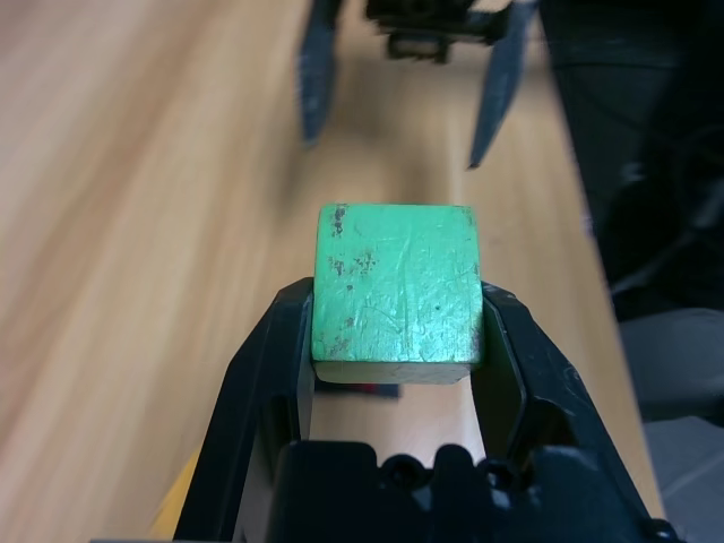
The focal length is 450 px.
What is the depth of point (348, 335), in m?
0.099
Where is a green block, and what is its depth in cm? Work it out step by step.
Pixel: (398, 293)
Edge pixels: (315, 292), (481, 295)
Apparent size = sqrt((481 - 315)^2 + (295 - 292)^2) = 166 px
True size: about 3.8 cm
Depth = focal length * true size / apparent size = 450 * 3.8 / 166 = 10.3 cm
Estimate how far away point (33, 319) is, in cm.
24.3
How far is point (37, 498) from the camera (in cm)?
19.5
